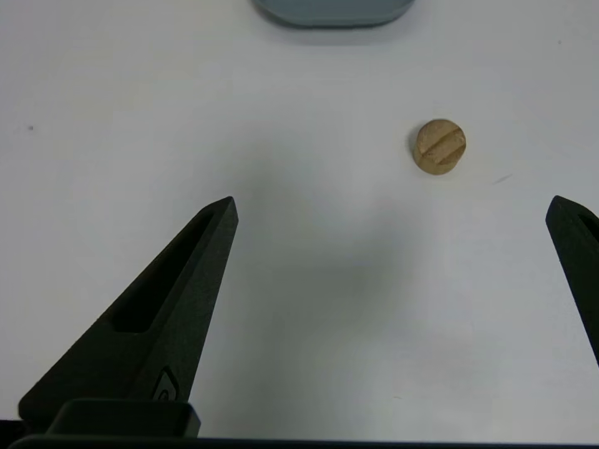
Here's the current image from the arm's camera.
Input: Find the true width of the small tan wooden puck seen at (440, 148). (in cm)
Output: I'd estimate 3.1 centimetres.
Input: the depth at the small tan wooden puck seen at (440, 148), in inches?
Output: About 10.1 inches.
